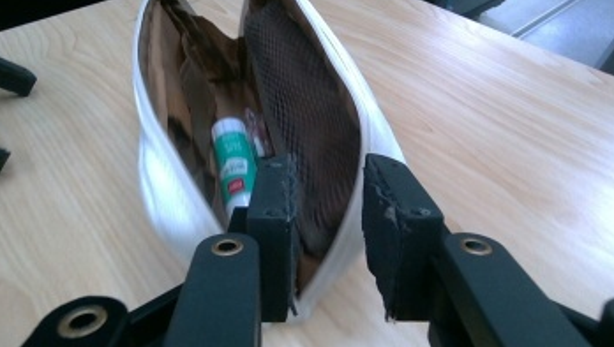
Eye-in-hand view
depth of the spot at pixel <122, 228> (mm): 234
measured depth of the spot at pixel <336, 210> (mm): 162
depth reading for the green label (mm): 240
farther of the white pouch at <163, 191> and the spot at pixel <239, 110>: spot at pixel <239, 110>
